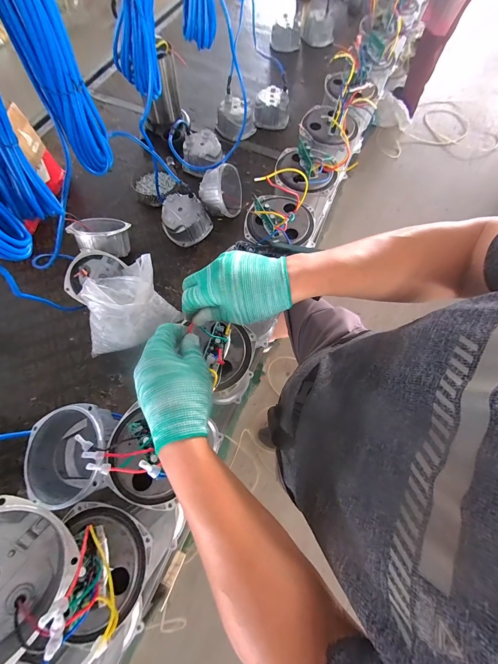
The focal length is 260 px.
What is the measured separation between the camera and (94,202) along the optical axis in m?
0.842

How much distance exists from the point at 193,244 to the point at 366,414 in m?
0.662

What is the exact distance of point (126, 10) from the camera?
1.397 feet

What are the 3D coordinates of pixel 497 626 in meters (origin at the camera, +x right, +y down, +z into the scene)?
(0.124, 0.147, 0.128)

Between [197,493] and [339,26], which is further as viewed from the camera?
[339,26]

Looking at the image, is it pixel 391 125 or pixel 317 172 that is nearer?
pixel 317 172

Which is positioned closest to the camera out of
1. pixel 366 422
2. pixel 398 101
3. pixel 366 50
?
pixel 366 422

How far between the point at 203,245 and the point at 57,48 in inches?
18.54

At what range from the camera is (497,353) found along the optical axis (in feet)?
0.581

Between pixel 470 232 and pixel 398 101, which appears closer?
pixel 470 232

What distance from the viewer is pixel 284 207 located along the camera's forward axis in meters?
0.514

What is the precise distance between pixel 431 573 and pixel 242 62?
5.318ft

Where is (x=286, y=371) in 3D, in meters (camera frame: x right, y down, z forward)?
(0.217, 0.226, 1.476)

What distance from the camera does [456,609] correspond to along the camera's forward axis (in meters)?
0.143

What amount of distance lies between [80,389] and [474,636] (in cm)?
71.0

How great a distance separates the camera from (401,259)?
304 mm

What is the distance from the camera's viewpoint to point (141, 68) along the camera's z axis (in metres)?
0.492

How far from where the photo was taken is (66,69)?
1.130 feet

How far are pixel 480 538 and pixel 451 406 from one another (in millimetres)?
77

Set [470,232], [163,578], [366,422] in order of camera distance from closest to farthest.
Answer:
1. [366,422]
2. [470,232]
3. [163,578]

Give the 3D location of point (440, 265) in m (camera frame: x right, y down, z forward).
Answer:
(0.226, -0.078, 0.303)

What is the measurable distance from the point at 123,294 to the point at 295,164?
1.579ft

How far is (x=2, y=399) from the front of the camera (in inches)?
23.70
